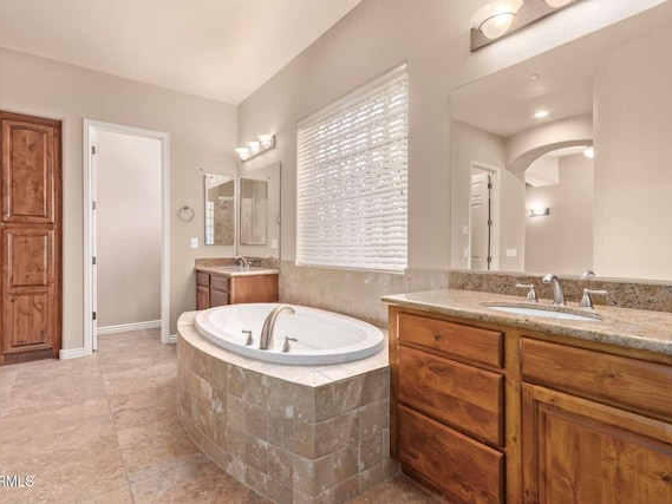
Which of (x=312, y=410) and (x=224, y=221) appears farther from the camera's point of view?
(x=224, y=221)

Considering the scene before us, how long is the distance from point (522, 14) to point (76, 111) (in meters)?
3.80

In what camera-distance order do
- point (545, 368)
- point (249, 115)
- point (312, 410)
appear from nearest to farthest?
point (545, 368), point (312, 410), point (249, 115)

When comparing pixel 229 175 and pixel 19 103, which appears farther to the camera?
pixel 229 175

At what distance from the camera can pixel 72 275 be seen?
3315 mm

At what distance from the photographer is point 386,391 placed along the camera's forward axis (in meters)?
1.64

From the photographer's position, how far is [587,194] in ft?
4.92

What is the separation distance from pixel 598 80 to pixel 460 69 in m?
0.68

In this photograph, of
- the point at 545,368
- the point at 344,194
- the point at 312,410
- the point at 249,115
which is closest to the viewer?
the point at 545,368

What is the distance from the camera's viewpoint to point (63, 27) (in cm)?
275

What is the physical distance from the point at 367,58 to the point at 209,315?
2.18 metres

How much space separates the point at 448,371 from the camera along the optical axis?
4.64ft

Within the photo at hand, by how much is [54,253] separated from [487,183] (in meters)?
3.79

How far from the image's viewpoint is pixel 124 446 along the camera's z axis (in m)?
1.83

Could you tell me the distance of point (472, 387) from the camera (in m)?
1.32

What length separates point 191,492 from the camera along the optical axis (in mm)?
1496

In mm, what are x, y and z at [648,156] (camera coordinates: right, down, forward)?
(1149, -352, 1311)

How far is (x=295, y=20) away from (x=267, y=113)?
44.6 inches

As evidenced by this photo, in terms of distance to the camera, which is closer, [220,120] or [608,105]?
[608,105]

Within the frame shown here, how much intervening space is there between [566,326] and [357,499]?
111 cm

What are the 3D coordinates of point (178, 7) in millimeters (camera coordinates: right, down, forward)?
(-1158, -1798, 2526)

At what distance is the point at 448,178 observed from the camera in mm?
1973

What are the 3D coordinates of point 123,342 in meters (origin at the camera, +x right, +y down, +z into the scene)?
(-2.39, 1.02, 3.83)
